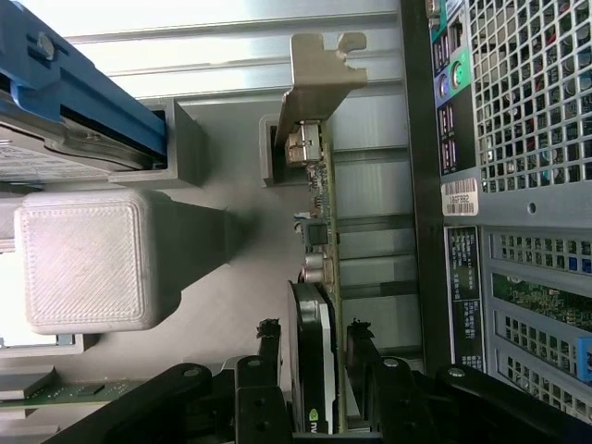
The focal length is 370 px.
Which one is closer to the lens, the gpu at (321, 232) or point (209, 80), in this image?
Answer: The gpu at (321, 232).
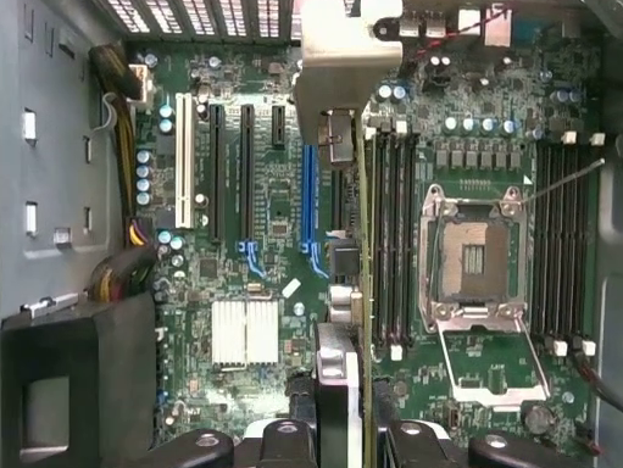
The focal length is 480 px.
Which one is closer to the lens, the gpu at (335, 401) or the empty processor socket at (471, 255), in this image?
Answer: The gpu.
